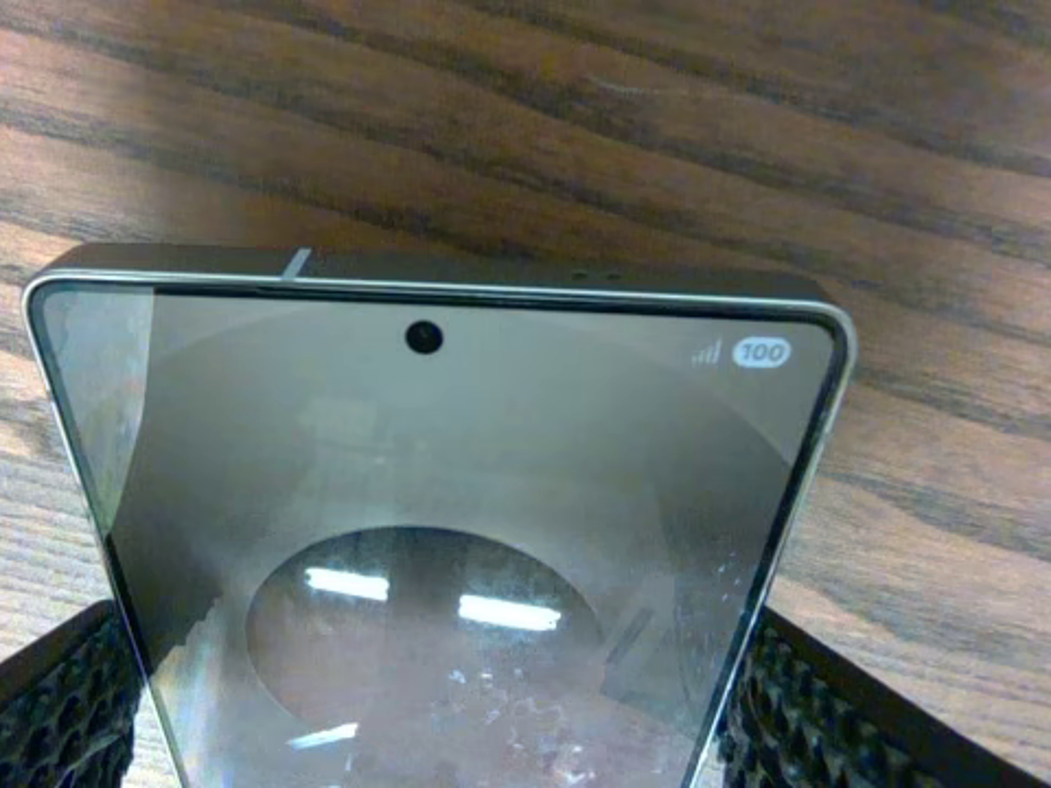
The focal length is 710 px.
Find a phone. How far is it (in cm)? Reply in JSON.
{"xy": [447, 467], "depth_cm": 8.2}
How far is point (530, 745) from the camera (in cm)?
10.1
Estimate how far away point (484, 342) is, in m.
0.074
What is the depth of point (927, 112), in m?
0.081
